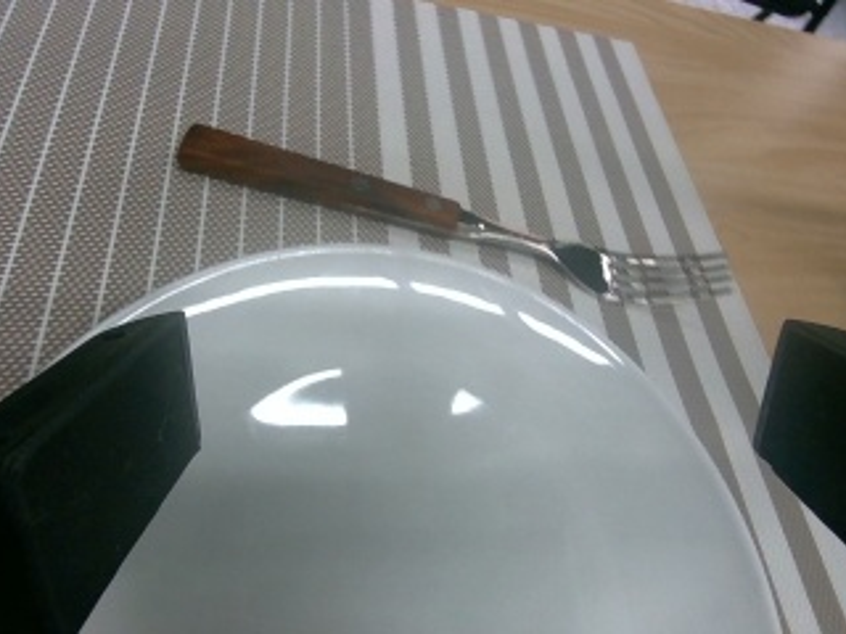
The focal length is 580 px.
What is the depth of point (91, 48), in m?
0.216
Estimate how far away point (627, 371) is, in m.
0.181
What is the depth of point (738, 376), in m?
0.216
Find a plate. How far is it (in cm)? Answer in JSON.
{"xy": [453, 476], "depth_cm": 16.5}
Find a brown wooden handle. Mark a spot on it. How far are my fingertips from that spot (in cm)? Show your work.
Where the fingertips would meet: at (472, 355), depth ≈ 11.4 cm
Brown wooden handle: at (218, 154), depth ≈ 19.6 cm
Forward = object depth - fingertip depth = 19.6 - 11.4 = 8.2 cm
Right of the fingertips ≈ -8.0 cm
Down from the fingertips ≈ -6.3 cm
Distance = sqrt(forward^2 + right^2 + down^2) = sqrt(8.2^2 + (-8.0)^2 + (-6.3)^2) = 13.1 cm
